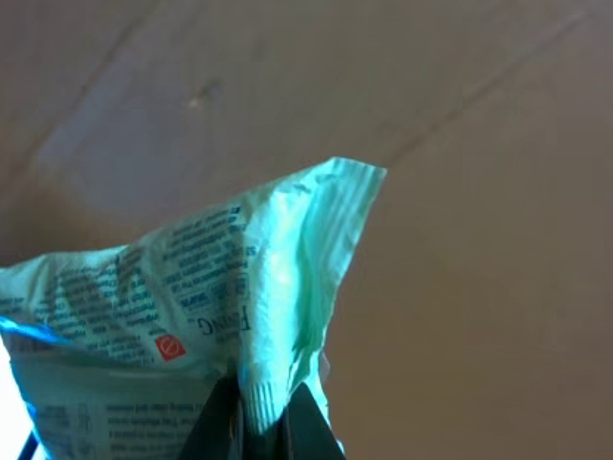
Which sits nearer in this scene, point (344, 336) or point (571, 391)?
point (344, 336)

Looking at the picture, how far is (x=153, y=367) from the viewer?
4.25 inches

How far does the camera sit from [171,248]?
102mm

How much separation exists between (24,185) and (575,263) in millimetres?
350

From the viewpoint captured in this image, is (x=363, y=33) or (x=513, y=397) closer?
(x=363, y=33)

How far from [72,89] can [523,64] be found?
0.23 m

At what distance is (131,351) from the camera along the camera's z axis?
0.11 m

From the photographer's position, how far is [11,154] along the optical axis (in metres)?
0.25

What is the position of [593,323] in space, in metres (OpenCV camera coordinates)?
(0.207, 0.068, 0.362)

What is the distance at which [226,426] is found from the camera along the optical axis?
0.07 meters

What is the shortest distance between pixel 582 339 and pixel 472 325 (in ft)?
0.29

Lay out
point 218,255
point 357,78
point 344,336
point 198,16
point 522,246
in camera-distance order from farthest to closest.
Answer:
point 344,336 → point 522,246 → point 357,78 → point 198,16 → point 218,255

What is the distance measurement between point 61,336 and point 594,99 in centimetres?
28.3

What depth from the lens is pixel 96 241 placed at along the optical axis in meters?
0.29

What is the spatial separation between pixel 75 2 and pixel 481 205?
0.25 metres

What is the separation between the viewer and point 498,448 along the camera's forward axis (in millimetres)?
444

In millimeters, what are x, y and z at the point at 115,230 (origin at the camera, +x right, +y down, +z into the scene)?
(-117, 0, 285)

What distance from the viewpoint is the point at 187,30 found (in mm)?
227

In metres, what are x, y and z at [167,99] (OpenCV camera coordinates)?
(-0.073, -0.068, 0.244)

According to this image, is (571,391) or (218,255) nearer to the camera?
(218,255)

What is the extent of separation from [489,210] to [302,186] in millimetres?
229

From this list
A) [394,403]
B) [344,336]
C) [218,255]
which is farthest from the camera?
[394,403]

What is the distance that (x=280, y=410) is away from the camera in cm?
8.4
